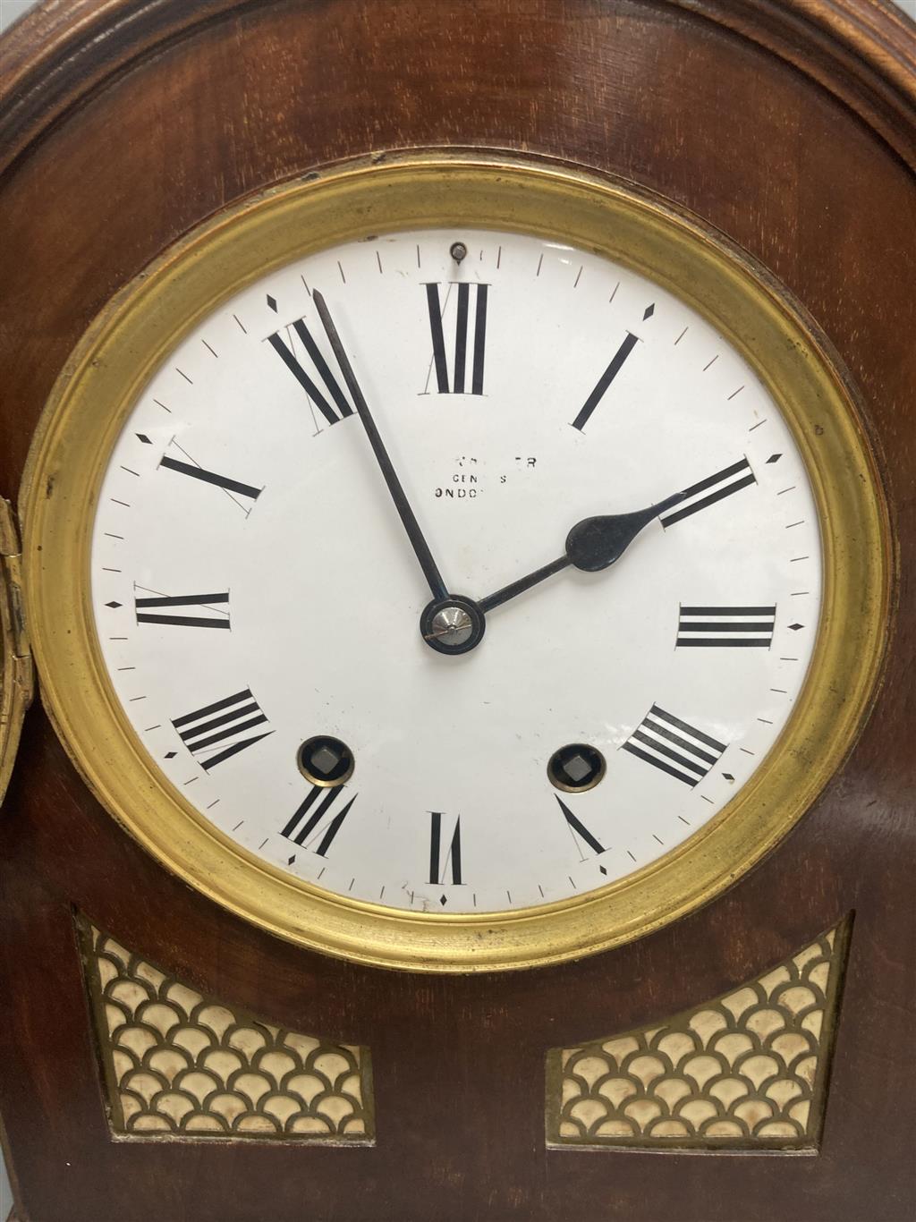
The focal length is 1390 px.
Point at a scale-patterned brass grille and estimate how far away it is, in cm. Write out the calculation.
Pixel: (711, 1067)
Edge pixels: (547, 1131), (833, 1021)
Size in pixels = √((833 − 547)² + (1131 − 1021)²) = 306 px
True size ≈ 8.1 cm
Distance = focal length × true size / size in pixels = 1390 × 8.1 / 306 = 36.8 cm
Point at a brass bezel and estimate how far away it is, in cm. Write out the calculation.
Pixel: (480, 207)
Edge pixels: (29, 481), (883, 604)
Size in pixels = √((883 − 29)² + (604 − 481)²) = 863 px
True size ≈ 20.3 cm
Distance = focal length × true size / size in pixels = 1390 × 20.3 / 863 = 32.7 cm
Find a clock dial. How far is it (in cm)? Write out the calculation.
Pixel: (525, 545)
Edge pixels: (96, 550), (818, 589)
Size in pixels = √((818 − 96)² + (589 − 550)²) = 723 px
True size ≈ 17.2 cm
Distance = focal length × true size / size in pixels = 1390 × 17.2 / 723 = 33.1 cm
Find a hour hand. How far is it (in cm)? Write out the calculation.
Pixel: (588, 547)
Edge pixels: (480, 608), (688, 491)
Size in pixels = √((688 − 480)² + (608 − 491)²) = 239 px
True size ≈ 5.6 cm
Distance = focal length × true size / size in pixels = 1390 × 5.6 / 239 = 32.6 cm
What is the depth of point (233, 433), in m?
0.33
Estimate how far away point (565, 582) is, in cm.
33.1
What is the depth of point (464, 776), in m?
0.34
